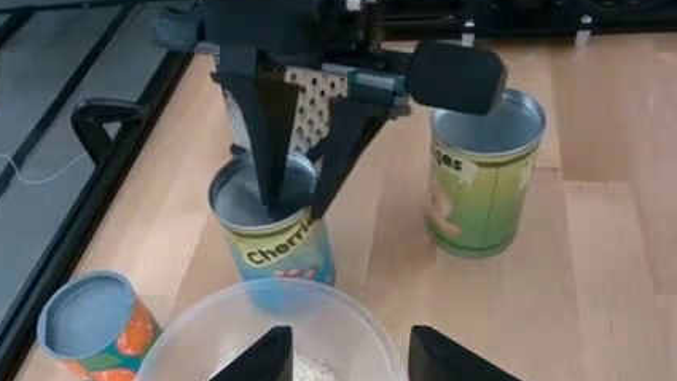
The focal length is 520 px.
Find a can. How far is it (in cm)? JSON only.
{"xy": [485, 145], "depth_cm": 31.0}
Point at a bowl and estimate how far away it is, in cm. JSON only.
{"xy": [340, 335], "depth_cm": 32.0}
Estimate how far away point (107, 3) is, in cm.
274.7
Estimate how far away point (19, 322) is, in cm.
38.5
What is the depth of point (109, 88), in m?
2.234
